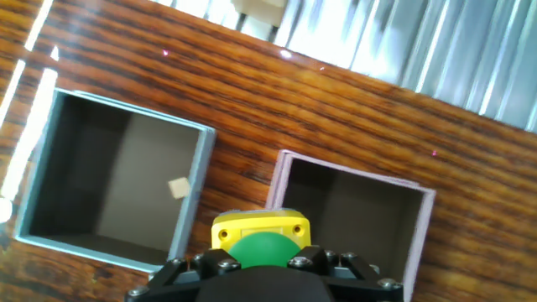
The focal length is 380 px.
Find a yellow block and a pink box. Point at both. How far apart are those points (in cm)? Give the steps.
Yellow block: at (236, 225), depth: about 17.7 cm
Pink box: at (366, 209), depth: about 42.8 cm
Offset in the image plane: about 12.8 cm
Depth offset = 42.8 - 17.7 = 25.1 cm
Distance = sqrt(offset in the image plane^2 + depth offset^2) = sqrt(12.8^2 + 25.1^2) = 28.2 cm
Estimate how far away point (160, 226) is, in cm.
42.1
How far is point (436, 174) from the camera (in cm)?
43.8
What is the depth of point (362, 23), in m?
0.443
